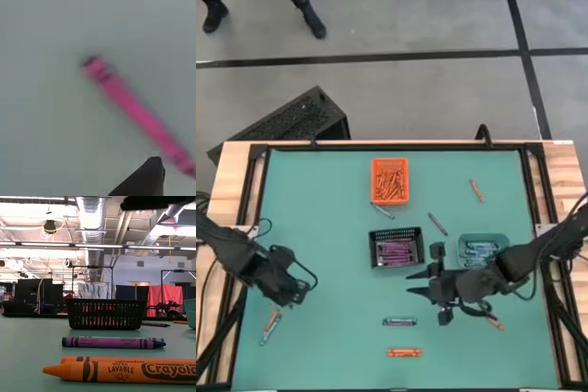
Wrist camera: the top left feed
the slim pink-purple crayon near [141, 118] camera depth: 15.7 cm.
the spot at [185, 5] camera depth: 13.9 cm.
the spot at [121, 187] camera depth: 8.0 cm.
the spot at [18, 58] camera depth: 14.8 cm.
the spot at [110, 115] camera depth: 15.8 cm.
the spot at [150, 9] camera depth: 14.0 cm.
